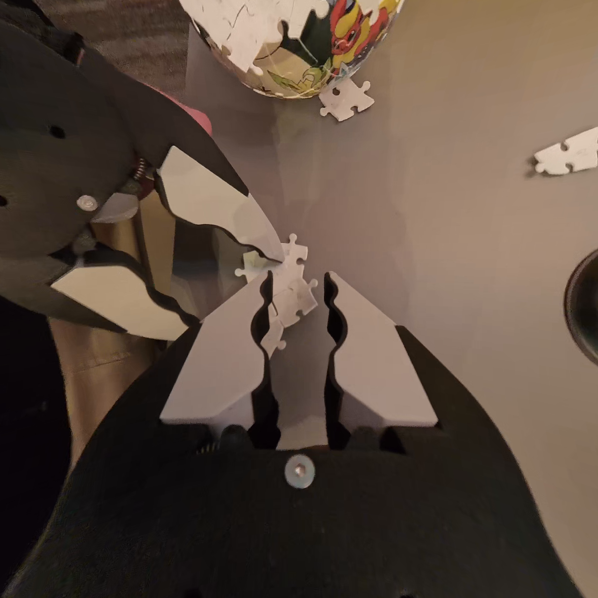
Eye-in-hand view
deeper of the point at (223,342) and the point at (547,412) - the point at (547,412)
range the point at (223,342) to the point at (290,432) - 12.2 cm
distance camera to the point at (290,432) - 17.6 cm
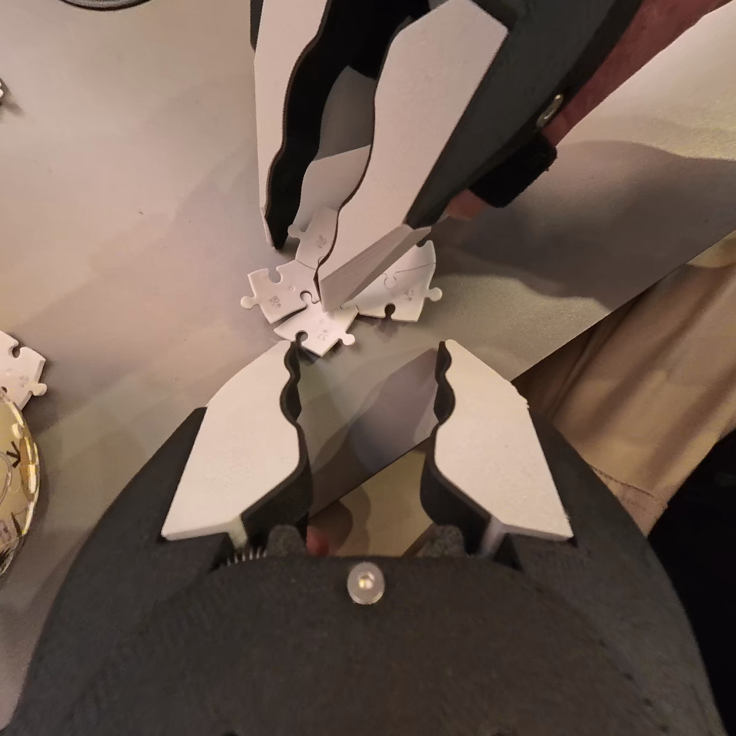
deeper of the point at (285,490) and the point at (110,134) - the point at (110,134)
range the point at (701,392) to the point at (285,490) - 20.4 cm
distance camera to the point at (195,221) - 15.2 cm
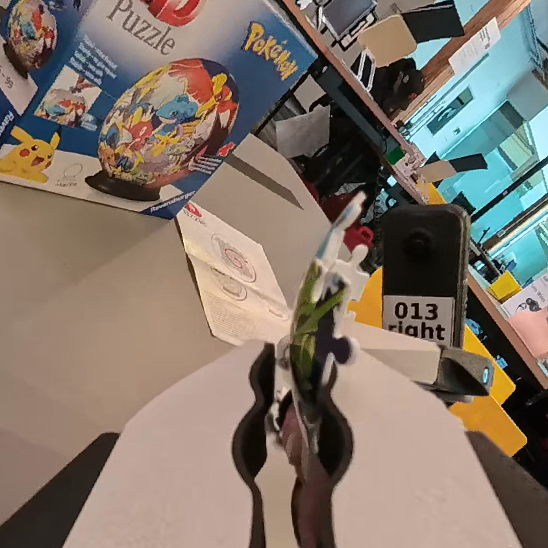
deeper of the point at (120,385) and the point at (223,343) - the point at (223,343)
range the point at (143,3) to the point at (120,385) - 21.7 cm
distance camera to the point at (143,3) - 33.9 cm
